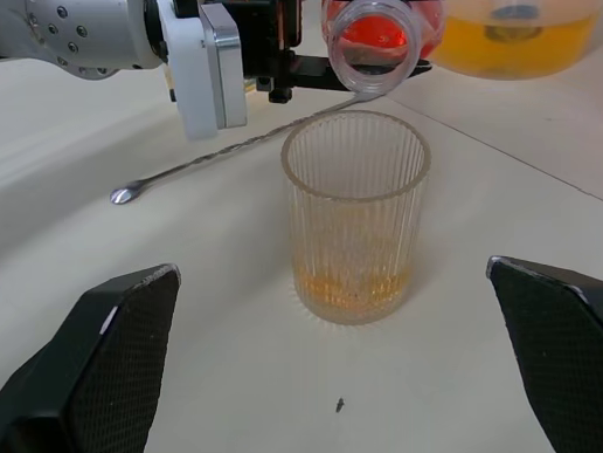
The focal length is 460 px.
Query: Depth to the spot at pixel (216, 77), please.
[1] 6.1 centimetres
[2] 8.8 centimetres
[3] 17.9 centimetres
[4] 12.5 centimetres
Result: 3
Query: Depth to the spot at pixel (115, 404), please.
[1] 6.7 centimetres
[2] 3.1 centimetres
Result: 1
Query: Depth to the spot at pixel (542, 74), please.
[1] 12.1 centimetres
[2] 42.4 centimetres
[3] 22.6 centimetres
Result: 2
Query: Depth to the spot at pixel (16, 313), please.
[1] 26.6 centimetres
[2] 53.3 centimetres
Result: 1
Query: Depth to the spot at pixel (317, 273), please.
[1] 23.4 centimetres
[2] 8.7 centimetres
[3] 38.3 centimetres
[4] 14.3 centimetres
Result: 1
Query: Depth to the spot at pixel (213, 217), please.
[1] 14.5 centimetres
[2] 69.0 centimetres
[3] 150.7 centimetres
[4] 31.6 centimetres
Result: 4
